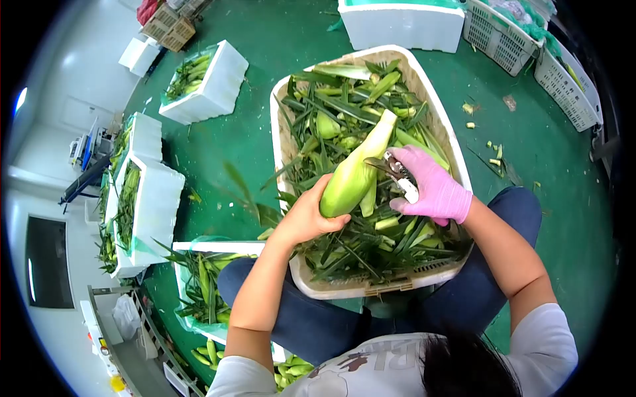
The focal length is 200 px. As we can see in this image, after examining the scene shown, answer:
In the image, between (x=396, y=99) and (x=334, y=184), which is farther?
(x=396, y=99)

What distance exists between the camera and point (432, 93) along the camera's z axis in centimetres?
42.2

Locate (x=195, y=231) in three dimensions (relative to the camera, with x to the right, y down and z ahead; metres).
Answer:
(-0.819, 0.253, 1.214)

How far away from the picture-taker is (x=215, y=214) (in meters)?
1.129

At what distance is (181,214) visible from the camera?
50.12 inches

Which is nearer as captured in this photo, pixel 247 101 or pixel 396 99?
pixel 396 99

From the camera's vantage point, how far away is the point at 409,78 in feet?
1.698

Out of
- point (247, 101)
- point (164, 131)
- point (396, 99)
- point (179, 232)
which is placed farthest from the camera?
point (164, 131)

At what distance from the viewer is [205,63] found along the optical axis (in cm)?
97.3

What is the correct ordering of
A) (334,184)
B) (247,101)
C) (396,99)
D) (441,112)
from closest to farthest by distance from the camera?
(334,184)
(441,112)
(396,99)
(247,101)

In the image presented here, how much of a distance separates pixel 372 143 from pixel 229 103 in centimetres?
118.8

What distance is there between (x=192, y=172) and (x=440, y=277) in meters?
1.536

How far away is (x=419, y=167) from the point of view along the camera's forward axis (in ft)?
0.915

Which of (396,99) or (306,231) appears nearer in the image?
(306,231)

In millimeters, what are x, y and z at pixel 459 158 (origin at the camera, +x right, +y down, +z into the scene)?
(342, -86, 387)

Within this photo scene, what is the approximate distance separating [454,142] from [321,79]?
1.428 ft

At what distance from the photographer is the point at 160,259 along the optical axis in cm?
96.0

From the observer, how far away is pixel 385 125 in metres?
0.257

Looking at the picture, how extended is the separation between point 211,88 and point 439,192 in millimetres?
1223

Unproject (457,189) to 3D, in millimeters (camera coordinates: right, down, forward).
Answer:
(216, -9, 255)

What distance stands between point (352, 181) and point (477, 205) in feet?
0.693

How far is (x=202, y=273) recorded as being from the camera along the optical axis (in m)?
0.860

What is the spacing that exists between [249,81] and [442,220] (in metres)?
1.381
